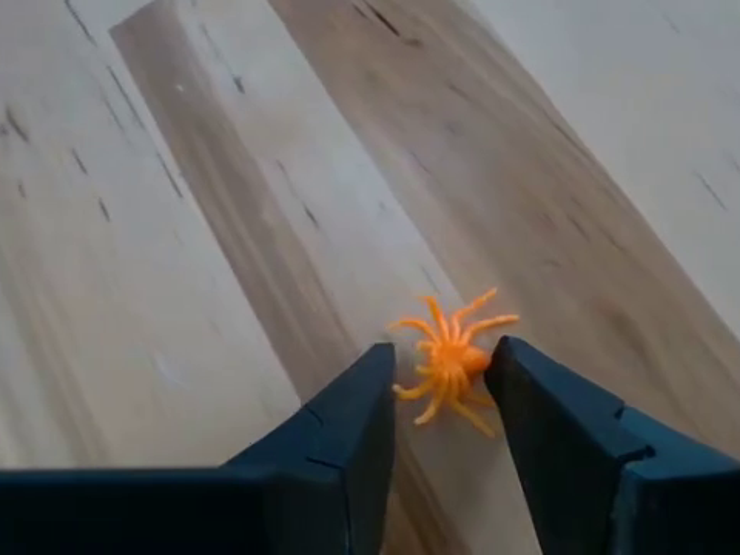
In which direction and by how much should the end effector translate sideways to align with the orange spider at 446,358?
0.1 inches to the left
